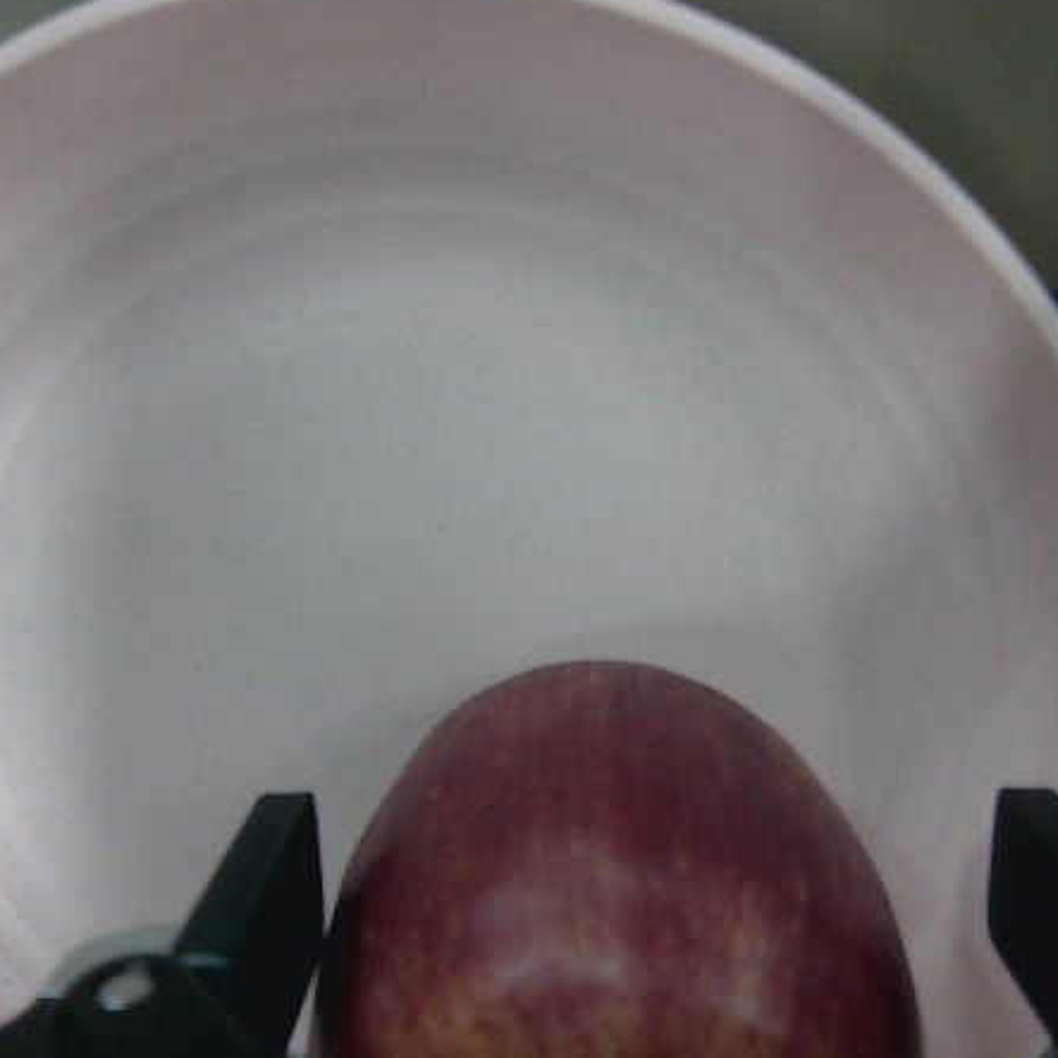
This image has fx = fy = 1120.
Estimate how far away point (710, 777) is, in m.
0.133
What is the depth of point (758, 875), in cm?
12.3
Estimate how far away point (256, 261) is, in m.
0.153
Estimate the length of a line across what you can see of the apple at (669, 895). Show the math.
Real size ≈ 6.7 cm
Endpoints: (337, 895), (884, 895)
Apparent size = 884 - 337 = 547 px
